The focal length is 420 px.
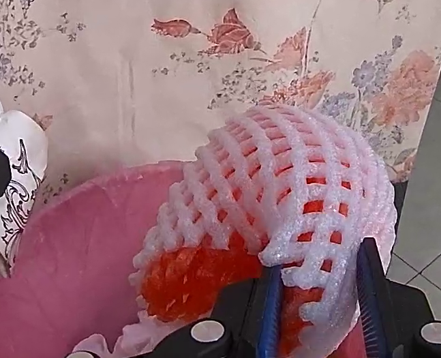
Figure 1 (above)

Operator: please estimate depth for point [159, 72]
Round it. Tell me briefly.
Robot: About 14 inches from the camera.
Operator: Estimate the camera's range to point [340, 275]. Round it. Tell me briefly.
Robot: Somewhere near 4 inches.
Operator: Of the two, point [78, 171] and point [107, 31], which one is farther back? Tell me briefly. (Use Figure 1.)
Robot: Point [78, 171] sits farther back.
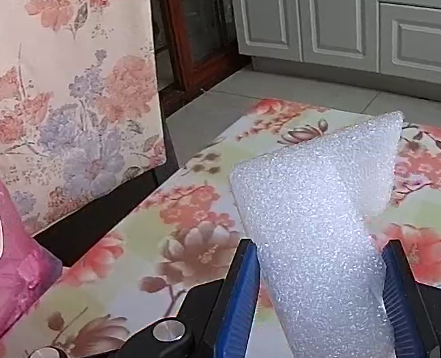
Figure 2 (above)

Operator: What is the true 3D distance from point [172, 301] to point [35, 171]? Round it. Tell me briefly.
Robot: That's roughly 16 inches.
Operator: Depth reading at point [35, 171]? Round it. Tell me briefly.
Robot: I'd estimate 24 inches.
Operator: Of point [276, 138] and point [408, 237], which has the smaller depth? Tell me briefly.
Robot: Point [408, 237].
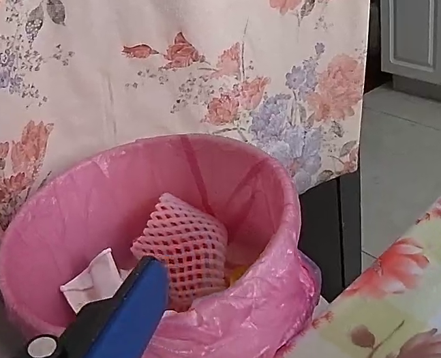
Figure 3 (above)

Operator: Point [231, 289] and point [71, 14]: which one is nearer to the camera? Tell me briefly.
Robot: Closer: point [231, 289]
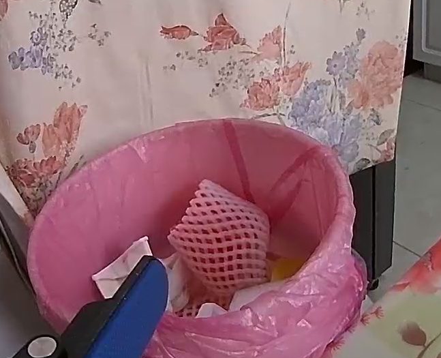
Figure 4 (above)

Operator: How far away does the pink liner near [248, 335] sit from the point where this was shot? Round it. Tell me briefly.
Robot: Close to 8 inches.
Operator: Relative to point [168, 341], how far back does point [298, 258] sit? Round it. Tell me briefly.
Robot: Looks like 7 inches.
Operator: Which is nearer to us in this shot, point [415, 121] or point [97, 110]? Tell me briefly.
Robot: Point [97, 110] is in front.
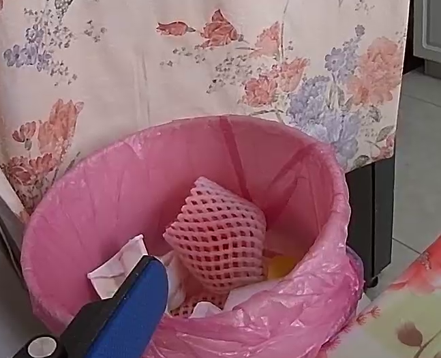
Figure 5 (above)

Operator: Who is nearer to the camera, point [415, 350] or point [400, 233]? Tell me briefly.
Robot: Point [415, 350] is closest.
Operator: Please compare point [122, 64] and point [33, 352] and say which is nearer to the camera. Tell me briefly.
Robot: Point [33, 352] is closer.
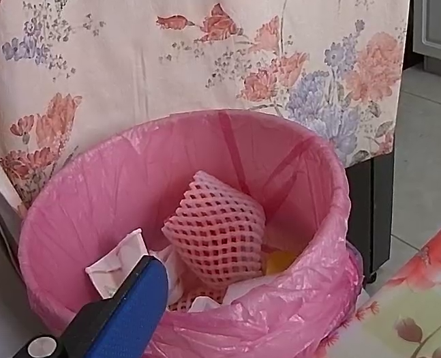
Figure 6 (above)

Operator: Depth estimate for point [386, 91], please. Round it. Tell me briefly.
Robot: Somewhere near 26 inches.
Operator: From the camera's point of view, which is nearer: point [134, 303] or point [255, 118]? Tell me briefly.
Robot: The closer one is point [134, 303].
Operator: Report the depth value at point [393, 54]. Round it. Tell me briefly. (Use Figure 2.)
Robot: I'd estimate 62 inches.
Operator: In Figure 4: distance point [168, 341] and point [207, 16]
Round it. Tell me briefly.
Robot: They're about 14 inches apart.
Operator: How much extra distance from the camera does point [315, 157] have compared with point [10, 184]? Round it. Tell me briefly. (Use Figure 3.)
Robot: by 12 inches
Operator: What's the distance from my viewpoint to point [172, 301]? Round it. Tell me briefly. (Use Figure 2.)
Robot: It's roughly 12 inches from the lens.
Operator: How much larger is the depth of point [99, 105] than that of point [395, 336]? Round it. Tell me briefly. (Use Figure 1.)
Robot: Close to 11 inches.
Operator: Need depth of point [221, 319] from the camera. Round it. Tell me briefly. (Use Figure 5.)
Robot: Maybe 8 inches.
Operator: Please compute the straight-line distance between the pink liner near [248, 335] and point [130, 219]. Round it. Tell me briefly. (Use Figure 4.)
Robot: Looks like 9 inches.
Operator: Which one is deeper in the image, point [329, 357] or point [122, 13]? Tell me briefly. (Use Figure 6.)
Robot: I think point [122, 13].
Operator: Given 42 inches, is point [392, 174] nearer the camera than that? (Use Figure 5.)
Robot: Yes.
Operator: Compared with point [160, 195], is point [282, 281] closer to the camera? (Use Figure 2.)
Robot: Yes.
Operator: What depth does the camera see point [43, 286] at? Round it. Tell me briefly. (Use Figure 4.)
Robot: Close to 10 inches.
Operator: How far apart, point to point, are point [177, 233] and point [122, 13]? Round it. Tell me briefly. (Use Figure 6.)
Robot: I get 9 inches.
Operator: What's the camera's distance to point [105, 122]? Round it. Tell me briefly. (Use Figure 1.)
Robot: Estimated at 14 inches.
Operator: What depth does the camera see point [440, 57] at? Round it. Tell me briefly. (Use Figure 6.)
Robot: Somewhere near 69 inches.
